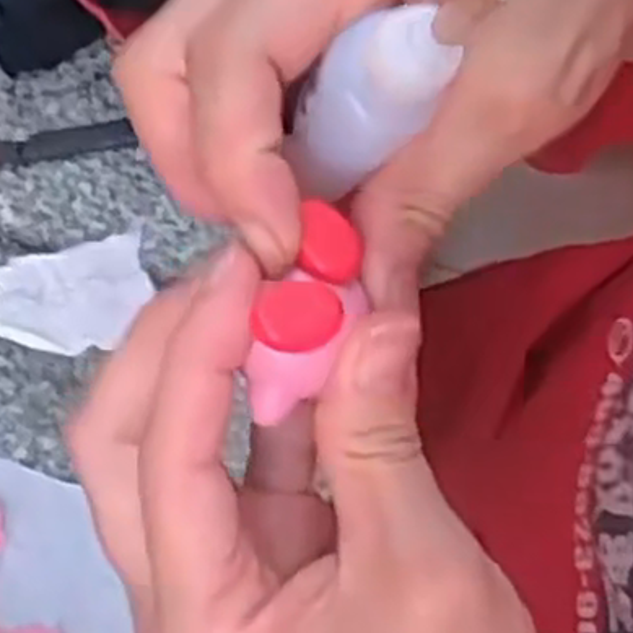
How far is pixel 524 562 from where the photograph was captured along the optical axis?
46.4 centimetres

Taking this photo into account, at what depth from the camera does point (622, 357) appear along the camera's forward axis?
38.3cm

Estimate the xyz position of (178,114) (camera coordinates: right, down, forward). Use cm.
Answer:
(-2.7, -3.9, 22.6)

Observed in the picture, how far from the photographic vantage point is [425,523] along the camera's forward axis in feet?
0.703

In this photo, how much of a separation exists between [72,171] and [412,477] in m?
0.458

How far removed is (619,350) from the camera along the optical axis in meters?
0.386

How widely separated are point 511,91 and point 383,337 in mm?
55

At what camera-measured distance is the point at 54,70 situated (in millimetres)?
650

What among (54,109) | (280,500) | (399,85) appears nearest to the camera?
(399,85)

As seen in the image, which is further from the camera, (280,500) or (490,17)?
(280,500)

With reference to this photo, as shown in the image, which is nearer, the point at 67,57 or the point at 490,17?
the point at 490,17

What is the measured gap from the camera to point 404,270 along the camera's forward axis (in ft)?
0.764

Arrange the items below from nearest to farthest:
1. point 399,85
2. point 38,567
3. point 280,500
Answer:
point 399,85 < point 280,500 < point 38,567

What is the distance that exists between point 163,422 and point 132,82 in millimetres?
67

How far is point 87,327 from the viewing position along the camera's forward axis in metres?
0.611

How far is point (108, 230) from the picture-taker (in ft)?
2.063

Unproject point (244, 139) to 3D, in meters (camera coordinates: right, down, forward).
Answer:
(-0.013, -0.032, 0.207)

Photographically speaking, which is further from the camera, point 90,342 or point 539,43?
point 90,342

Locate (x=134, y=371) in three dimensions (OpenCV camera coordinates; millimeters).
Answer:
(-36, 11, 229)

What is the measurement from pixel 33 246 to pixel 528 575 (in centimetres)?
32.0

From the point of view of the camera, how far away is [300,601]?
0.707ft

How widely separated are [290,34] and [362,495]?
85mm

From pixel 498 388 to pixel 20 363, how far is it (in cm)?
26.3
